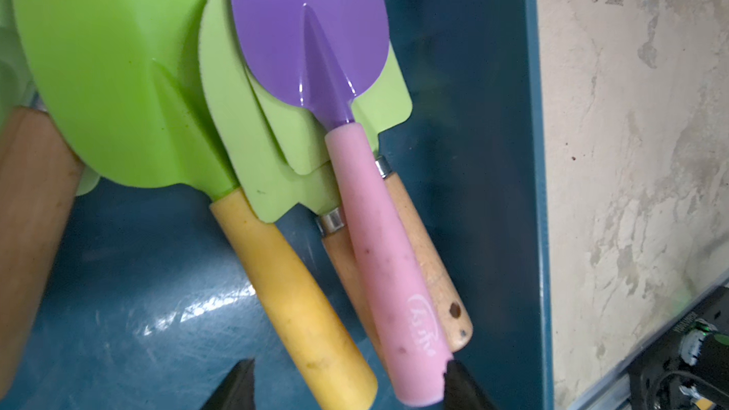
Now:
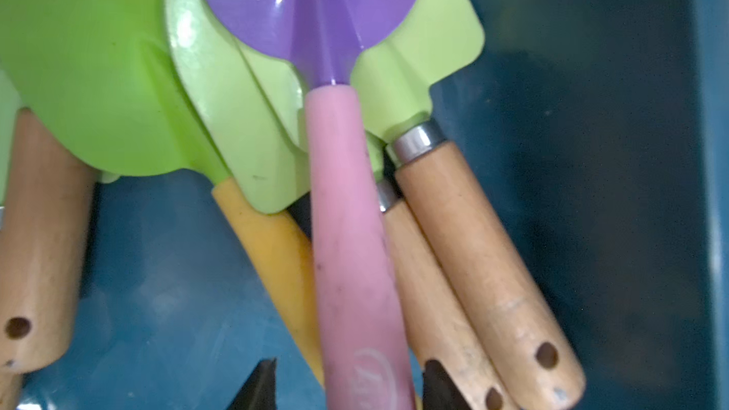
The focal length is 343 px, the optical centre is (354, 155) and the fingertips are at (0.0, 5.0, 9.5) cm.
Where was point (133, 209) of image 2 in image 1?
[99, 226]
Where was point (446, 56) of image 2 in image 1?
[388, 115]
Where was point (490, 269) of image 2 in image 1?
[424, 255]
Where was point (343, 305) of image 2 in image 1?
[393, 271]
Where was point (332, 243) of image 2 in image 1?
[376, 229]
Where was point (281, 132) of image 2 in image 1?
[280, 157]
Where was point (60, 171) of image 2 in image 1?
[62, 175]
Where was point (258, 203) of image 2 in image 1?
[260, 214]
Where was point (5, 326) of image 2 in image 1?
out of view
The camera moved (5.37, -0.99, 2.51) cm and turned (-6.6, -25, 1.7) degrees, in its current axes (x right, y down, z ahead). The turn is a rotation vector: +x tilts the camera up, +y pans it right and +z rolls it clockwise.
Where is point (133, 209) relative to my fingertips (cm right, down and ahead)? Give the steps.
In image 1: (99, 226)
Lens distortion: small
Without the rotation = (99, 226) rotated by (6.6, 25, -1.7) degrees = (287, 180)
Shift in x = 287 − 133 = 154 px
Pixels from centre = 287 − 354 = -67 px
Depth = (focal length × move right − pixels from centre × move ahead) ÷ shift = (343 × 5.37 − (-67) × 2.51) ÷ 154 = (1841.91 − (-168.17)) ÷ 154 = 2010.08 ÷ 154 = 13.1 cm
Right of the camera ≈ -8.4 cm
Down from the camera ≈ 1.9 cm
Offset = (right, down, depth) − fingertips = (-8.4, 1.9, 13.1) − (0.0, 5.0, 9.5) = (-8.4, -3.1, 3.6) cm
Would closing now pinch that exact spot? no
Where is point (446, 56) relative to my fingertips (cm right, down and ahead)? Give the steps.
In image 1: (388, 115)
Lens distortion: small
Without the rotation = (388, 115) rotated by (6.6, 25, -1.7) degrees = (558, 60)
Shift in x = 558 − 446 = 112 px
Pixels from centre = 558 − 354 = 204 px
Depth = (focal length × move right − pixels from centre × move ahead) ÷ shift = (343 × 5.37 − 204 × 2.51) ÷ 112 = (1841.91 − 512.04) ÷ 112 = 1329.87 ÷ 112 = 11.9 cm
Right of the camera ≈ 3.2 cm
Down from the camera ≈ -3.2 cm
Offset = (right, down, depth) − fingertips = (3.2, -3.2, 11.9) − (0.0, 5.0, 9.5) = (3.2, -8.2, 2.4) cm
Would closing now pinch that exact spot? no
